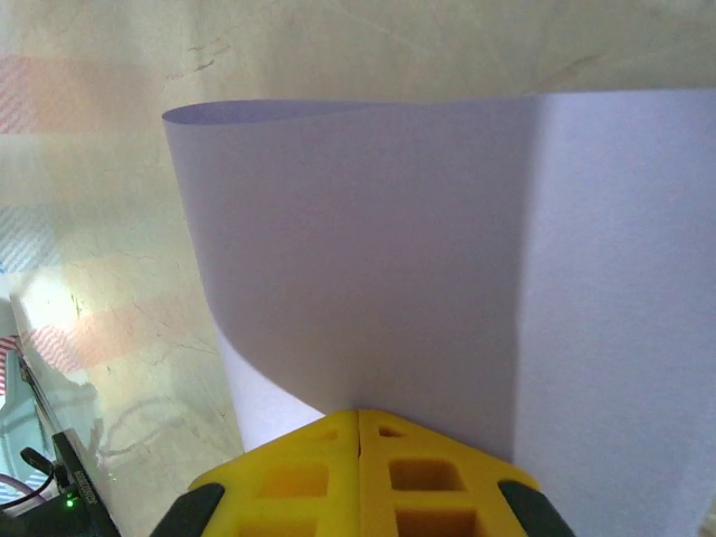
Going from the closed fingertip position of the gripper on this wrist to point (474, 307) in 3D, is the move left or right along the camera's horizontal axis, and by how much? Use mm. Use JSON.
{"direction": "right", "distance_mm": 18}

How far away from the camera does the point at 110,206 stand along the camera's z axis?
7.23 inches

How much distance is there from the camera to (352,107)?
7.8 cm

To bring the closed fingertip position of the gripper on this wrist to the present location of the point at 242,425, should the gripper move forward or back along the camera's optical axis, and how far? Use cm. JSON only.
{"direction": "forward", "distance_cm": 4.6}

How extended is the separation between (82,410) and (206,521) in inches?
13.92

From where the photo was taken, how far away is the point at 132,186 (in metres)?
0.161

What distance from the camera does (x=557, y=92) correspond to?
0.054 metres

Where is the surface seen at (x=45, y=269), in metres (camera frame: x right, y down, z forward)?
(-0.226, -0.001, 0.320)

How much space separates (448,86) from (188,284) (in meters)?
0.111

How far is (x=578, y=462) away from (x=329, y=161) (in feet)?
0.210

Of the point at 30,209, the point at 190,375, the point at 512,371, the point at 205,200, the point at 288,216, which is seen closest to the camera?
the point at 512,371

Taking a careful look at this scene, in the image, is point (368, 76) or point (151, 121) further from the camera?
point (151, 121)

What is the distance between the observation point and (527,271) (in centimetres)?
6.2

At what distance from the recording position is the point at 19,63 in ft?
0.787

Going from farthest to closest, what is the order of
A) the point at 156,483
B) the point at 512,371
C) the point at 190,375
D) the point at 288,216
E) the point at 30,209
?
the point at 30,209 > the point at 156,483 > the point at 190,375 > the point at 288,216 > the point at 512,371

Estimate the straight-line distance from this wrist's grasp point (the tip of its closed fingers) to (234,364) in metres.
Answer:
0.055

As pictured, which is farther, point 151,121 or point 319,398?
point 151,121

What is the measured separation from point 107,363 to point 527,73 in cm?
26.2

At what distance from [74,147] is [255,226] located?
0.497 ft

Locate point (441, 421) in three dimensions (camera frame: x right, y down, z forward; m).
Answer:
(0.016, 0.027, 0.079)

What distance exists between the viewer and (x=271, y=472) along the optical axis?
2.72 inches

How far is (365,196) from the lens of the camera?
0.258 feet

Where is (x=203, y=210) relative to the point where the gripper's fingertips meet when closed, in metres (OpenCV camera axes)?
(-0.043, -0.051, 0.028)

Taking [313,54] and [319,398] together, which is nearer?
[313,54]

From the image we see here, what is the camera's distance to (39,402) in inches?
20.28

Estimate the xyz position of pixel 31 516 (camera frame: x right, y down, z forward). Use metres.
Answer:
(-0.273, 0.210, 0.371)
